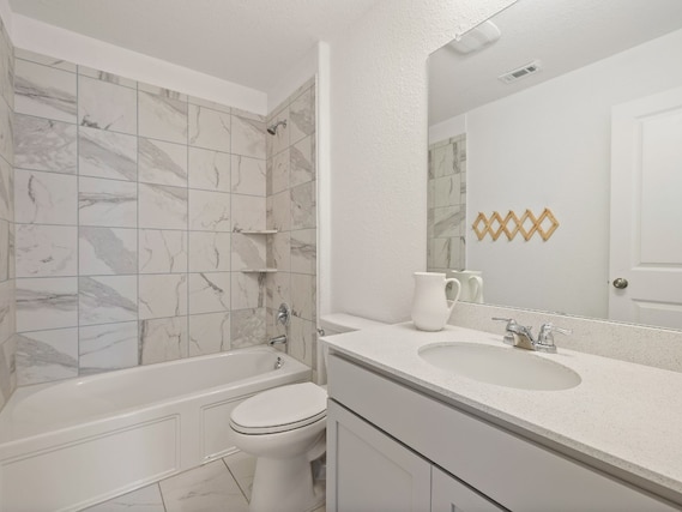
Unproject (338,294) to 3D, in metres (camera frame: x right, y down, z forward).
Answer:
(-0.01, 0.23, 1.85)

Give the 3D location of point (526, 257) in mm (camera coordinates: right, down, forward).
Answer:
(640, 5, 1053)

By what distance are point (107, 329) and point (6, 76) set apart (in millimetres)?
1431

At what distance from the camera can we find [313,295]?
1.94 m

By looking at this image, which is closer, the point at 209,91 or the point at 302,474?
the point at 302,474

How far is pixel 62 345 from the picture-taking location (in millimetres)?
1804

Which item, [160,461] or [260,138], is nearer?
[160,461]

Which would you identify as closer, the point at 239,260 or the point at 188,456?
the point at 188,456

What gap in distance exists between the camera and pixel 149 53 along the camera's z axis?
2008 millimetres

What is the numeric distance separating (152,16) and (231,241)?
1.39 metres

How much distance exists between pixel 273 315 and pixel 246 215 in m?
0.82

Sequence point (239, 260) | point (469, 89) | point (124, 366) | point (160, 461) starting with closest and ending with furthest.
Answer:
1. point (469, 89)
2. point (160, 461)
3. point (124, 366)
4. point (239, 260)

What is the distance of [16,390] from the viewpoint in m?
1.66

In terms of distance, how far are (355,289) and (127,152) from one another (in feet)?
5.57

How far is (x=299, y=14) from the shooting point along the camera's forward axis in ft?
5.39

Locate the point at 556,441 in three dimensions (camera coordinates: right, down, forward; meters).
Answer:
(0.37, 0.32, 0.52)

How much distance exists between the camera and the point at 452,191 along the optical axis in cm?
127

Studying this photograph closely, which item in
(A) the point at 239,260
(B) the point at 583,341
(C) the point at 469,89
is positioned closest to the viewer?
(B) the point at 583,341

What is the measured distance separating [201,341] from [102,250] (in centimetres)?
86

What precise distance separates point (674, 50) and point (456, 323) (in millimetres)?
998

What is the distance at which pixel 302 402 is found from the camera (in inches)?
55.4

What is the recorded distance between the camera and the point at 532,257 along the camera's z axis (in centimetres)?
104

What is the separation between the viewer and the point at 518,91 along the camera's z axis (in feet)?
3.54
